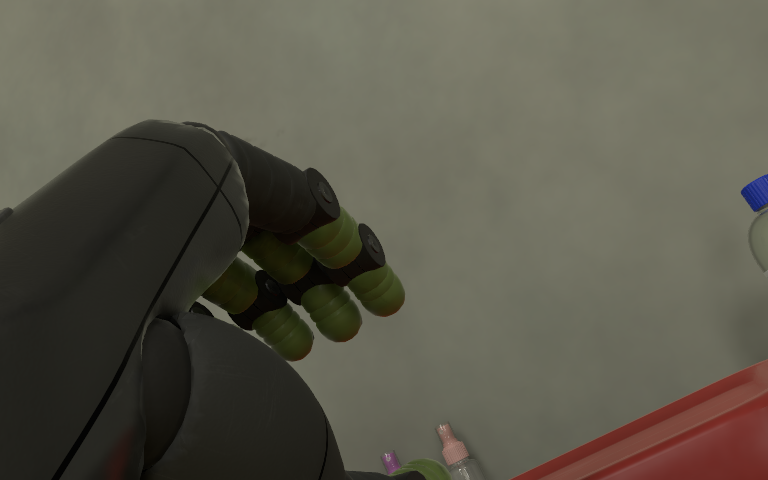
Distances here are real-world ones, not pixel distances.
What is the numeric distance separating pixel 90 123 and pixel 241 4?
29.6 cm

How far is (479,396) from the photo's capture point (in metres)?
0.702

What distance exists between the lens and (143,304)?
0.312 feet

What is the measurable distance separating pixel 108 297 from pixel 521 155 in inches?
25.86

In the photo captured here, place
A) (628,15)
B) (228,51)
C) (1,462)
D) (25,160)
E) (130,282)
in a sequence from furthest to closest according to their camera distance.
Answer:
(25,160) → (228,51) → (628,15) → (130,282) → (1,462)

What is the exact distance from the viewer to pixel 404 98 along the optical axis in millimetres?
781

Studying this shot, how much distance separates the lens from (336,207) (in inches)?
7.29

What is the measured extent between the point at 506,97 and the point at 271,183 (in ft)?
1.998

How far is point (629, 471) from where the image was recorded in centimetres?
17.1

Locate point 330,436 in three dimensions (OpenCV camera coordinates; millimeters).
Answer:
(-9, 33, 115)

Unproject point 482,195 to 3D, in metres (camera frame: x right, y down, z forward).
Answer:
(0.105, -0.047, 0.727)

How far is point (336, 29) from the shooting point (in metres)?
0.833

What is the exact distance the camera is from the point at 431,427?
720 millimetres

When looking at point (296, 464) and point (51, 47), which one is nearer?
point (296, 464)

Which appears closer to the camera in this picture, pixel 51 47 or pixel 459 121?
pixel 459 121

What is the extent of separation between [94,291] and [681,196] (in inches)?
25.22

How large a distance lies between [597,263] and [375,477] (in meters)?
0.566

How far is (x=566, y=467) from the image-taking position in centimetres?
28.5

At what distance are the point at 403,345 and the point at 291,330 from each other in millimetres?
544

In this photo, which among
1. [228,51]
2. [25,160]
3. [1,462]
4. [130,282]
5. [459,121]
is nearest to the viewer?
[1,462]

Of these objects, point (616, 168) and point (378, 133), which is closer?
point (616, 168)

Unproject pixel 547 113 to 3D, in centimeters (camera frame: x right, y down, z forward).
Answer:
(17.0, -13.1, 70.7)

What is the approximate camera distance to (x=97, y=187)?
0.352 ft
